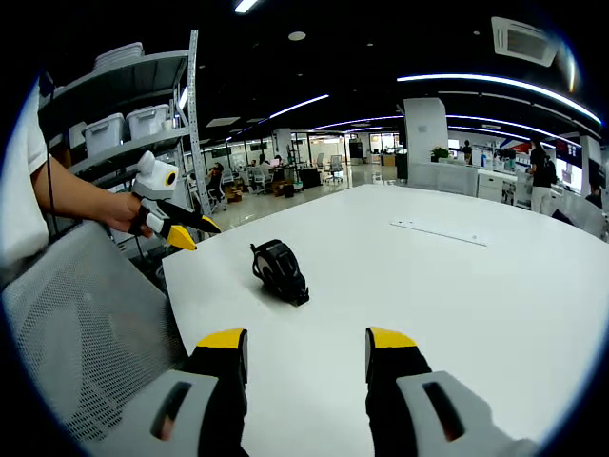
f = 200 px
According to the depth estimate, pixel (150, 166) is 0.8 ft from the camera.
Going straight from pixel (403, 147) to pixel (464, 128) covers 8.5 ft.
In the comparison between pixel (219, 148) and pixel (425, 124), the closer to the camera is pixel (425, 124).
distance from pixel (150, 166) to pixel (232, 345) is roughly 1.1 ft
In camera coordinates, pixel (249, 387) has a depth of 0.6 ft.
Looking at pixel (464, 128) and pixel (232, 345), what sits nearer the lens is pixel (232, 345).
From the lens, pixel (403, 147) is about 15.1 ft away.
